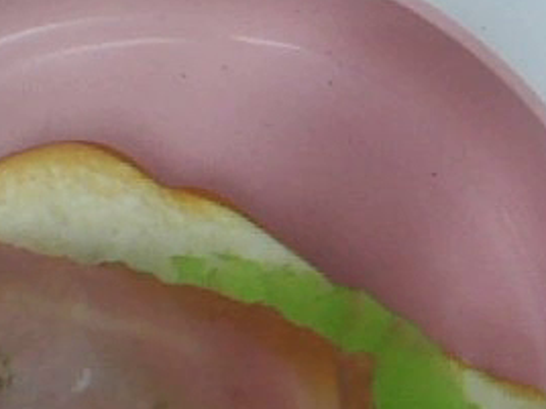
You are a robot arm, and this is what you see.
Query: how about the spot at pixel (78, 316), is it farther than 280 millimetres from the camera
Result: No.
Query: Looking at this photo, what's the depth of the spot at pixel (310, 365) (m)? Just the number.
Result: 0.172
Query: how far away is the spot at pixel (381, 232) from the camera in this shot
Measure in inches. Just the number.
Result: 9.1
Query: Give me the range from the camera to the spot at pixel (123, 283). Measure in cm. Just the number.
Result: 17.6
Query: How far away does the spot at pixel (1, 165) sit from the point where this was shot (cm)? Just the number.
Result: 19.1
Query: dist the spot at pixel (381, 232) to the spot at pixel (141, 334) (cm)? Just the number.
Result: 7.9
